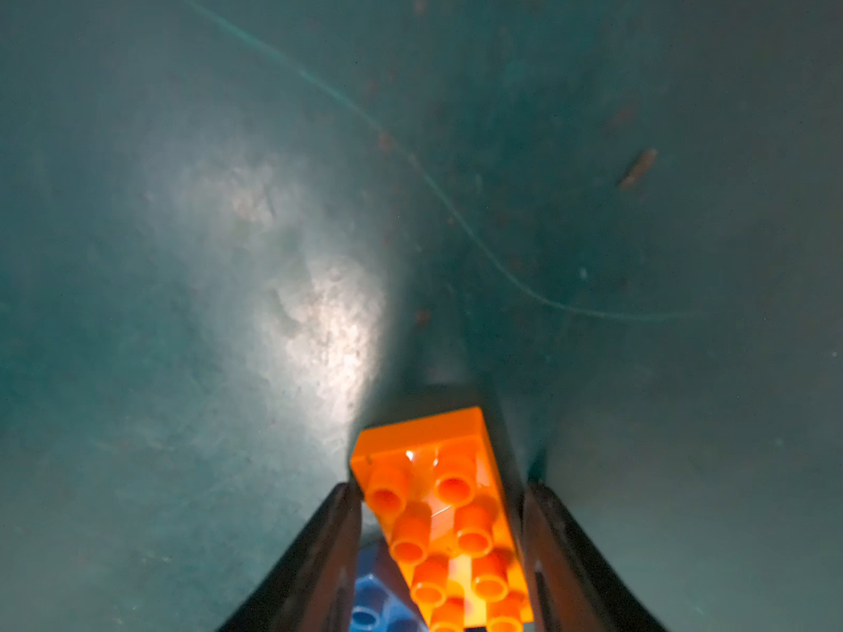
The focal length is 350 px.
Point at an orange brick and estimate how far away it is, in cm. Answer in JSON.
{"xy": [422, 464], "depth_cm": 8.0}
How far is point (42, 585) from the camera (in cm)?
13.3
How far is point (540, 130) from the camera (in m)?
0.06
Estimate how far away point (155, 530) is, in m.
0.11
